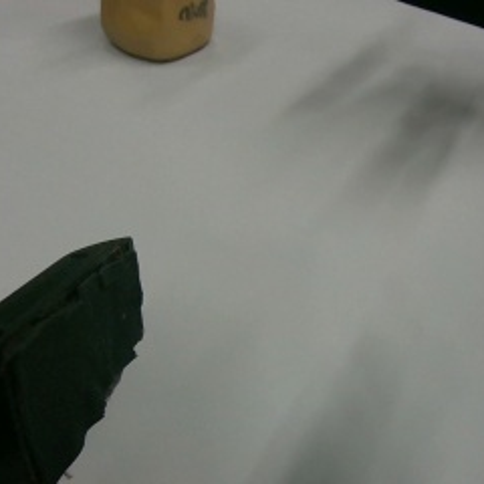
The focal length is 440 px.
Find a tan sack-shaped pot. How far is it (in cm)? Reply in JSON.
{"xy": [158, 29], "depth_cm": 30.0}
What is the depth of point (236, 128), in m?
0.278
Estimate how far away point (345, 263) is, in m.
0.214
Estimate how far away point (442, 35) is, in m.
0.450
